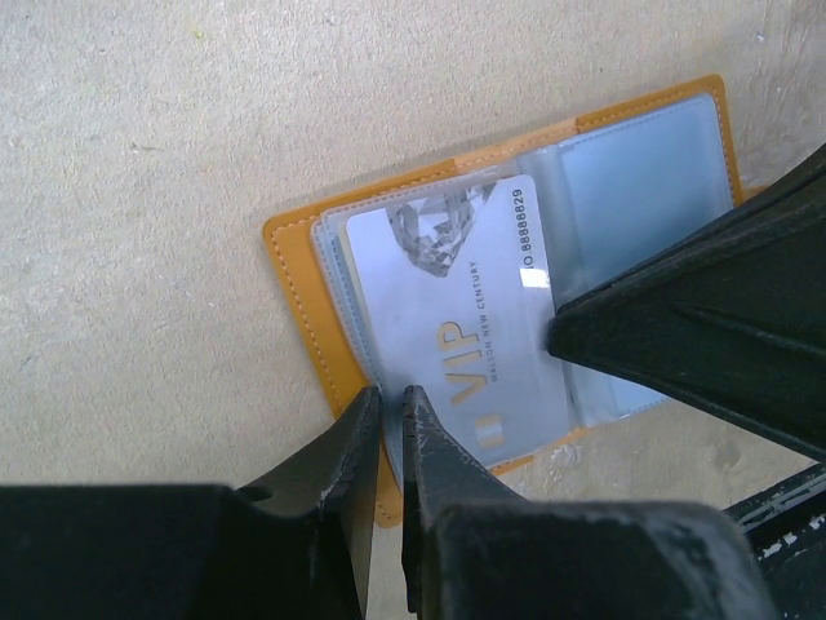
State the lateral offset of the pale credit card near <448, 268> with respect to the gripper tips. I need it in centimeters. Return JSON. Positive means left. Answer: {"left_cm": -1.7}
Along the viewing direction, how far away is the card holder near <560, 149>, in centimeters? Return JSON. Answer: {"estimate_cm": 15.1}
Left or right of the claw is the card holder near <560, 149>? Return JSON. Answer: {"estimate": "right"}
